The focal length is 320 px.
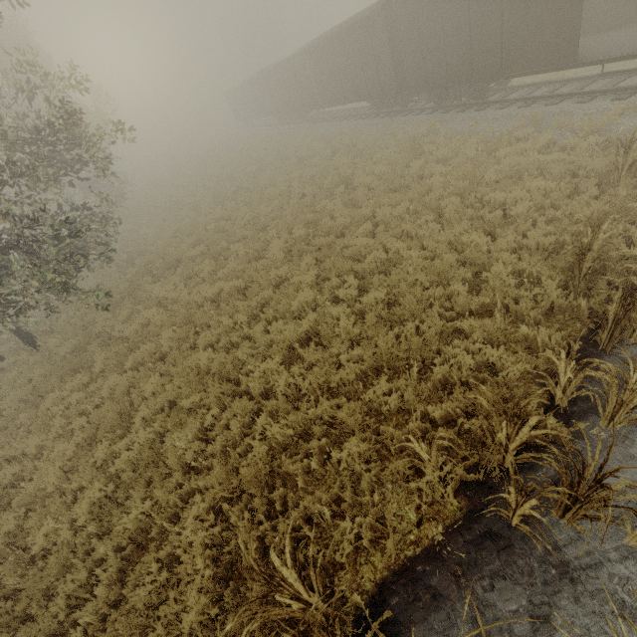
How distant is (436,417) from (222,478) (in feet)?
11.7

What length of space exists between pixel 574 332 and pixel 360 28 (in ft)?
61.8

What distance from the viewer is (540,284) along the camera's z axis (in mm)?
5879

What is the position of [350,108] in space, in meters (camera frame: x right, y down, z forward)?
(2.55, -16.55, 25.16)

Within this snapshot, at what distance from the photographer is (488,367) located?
5.45 meters

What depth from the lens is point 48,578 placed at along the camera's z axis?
4.87 m

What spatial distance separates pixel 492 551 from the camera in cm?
375

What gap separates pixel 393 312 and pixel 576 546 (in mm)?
4306

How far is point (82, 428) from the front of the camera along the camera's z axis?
744 centimetres

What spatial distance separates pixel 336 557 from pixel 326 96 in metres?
26.2

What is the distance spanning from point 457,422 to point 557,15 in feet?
41.2

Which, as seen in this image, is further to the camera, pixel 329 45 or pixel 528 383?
pixel 329 45

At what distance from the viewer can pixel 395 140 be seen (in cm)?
1577

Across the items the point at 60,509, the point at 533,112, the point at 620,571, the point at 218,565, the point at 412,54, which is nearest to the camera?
the point at 620,571

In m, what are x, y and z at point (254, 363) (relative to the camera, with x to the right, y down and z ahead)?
(-1.48, 1.05, 7.35)

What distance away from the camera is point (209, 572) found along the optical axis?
4094mm

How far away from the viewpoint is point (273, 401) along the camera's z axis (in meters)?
5.97

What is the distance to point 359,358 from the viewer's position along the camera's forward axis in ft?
21.1

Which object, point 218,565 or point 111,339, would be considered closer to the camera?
point 218,565

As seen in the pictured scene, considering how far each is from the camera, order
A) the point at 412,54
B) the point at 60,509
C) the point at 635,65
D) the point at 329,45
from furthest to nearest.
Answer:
1. the point at 329,45
2. the point at 412,54
3. the point at 635,65
4. the point at 60,509

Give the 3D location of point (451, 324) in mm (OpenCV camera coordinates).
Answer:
(2578, 126, 6180)

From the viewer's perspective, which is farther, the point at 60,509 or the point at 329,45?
the point at 329,45

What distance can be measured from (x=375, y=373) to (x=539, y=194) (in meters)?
6.42
